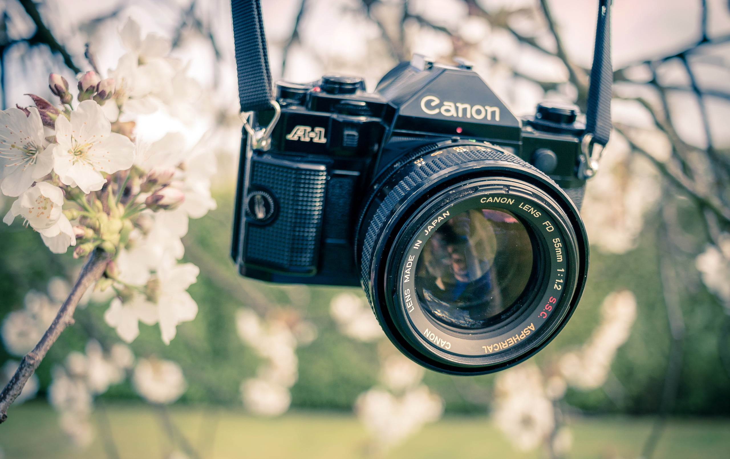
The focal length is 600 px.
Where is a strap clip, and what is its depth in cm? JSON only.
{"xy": [261, 132], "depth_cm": 22.1}
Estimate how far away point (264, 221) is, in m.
0.226
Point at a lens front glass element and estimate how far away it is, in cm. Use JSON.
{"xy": [474, 267], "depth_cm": 21.3}
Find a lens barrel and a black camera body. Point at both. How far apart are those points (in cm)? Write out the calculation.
Lens barrel: pixel (469, 256), depth ~ 21.2 cm
Black camera body: pixel (363, 151), depth ~ 23.2 cm
Offset across the image ~ 5.5 cm
Depth offset = 23.2 - 21.2 = 2.0 cm
Distance = sqrt(offset across the image**2 + depth offset**2) = sqrt(5.5**2 + 2.0**2) = 5.9 cm
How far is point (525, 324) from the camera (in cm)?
20.6
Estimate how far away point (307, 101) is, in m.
0.229
